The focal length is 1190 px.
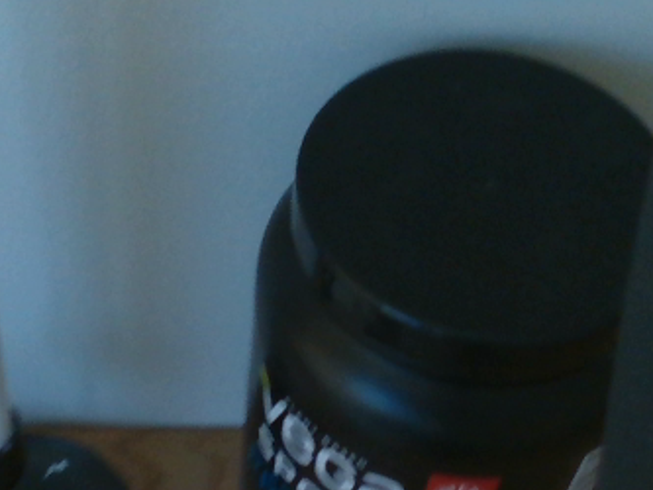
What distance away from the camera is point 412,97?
0.358m

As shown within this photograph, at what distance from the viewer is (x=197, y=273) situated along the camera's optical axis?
46.7cm

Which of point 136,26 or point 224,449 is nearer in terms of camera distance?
point 136,26

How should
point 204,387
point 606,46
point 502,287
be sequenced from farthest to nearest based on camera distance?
point 204,387, point 606,46, point 502,287

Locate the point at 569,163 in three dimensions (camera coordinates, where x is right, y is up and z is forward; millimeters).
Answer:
(70, 23, 347)

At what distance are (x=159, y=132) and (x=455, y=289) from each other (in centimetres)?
14.3

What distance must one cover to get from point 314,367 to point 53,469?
21.7 centimetres

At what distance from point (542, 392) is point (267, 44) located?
145 mm

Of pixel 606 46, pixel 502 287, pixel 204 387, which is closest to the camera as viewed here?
pixel 502 287

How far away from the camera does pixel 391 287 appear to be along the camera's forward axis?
0.313 meters

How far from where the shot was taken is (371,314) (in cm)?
31.4

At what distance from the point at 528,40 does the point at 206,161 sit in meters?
0.118

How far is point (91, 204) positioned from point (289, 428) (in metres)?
0.128

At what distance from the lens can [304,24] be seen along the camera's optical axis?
1.254 feet

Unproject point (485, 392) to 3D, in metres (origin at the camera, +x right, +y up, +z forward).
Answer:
(0.043, -0.040, 0.323)

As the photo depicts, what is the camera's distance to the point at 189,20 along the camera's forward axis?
1.240 ft

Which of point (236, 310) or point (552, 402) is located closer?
point (552, 402)

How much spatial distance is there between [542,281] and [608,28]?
11.3 cm

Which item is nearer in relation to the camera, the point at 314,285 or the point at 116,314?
the point at 314,285

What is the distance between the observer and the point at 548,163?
1.136 feet

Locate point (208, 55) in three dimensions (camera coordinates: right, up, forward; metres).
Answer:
(-0.038, 0.061, 0.389)

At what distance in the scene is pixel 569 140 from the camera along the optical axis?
353 mm

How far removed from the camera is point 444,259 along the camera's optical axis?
32.0 centimetres
